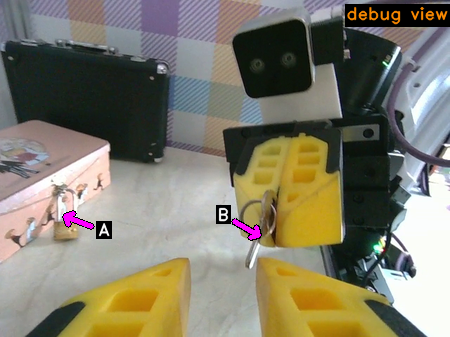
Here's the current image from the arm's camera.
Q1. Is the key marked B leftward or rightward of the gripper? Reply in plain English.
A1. I'm going with right.

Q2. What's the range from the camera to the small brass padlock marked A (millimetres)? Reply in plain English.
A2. 433 millimetres, roughly.

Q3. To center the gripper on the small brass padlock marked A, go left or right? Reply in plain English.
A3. Left!

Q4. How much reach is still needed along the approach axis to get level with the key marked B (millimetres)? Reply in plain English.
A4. That'd be 23 millimetres.

